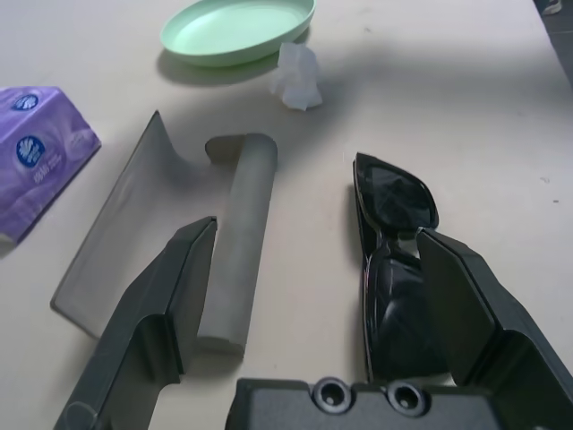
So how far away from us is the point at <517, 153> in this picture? Roughly 258mm
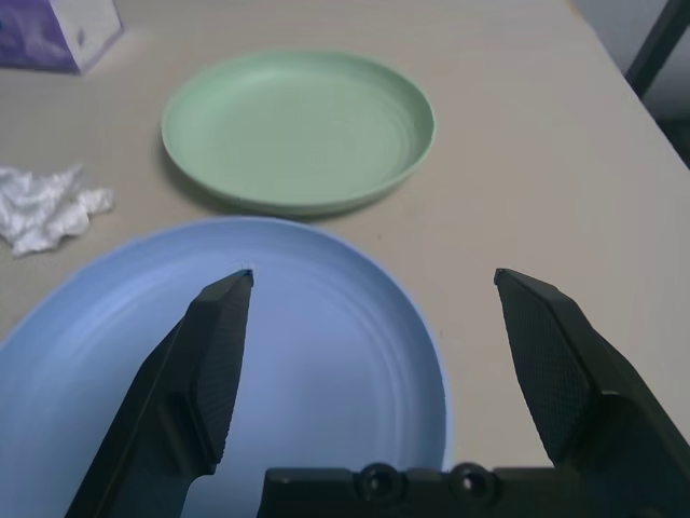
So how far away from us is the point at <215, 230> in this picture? Roughly 233mm
